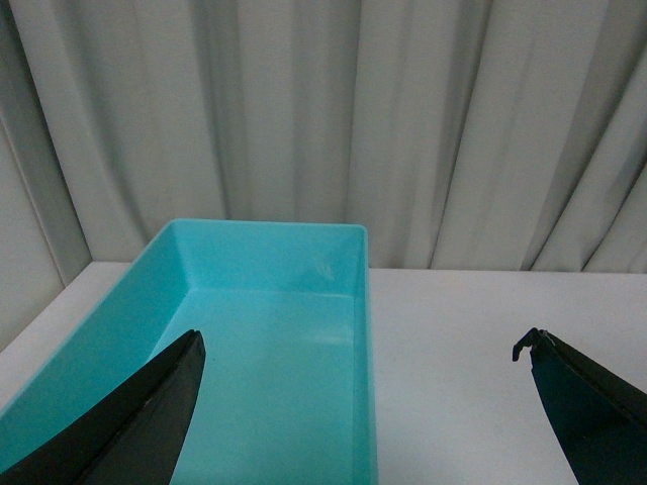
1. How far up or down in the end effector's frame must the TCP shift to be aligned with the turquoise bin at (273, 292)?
Go 24.8 cm down.
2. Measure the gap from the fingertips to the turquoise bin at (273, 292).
About 44.1 cm straight-line.
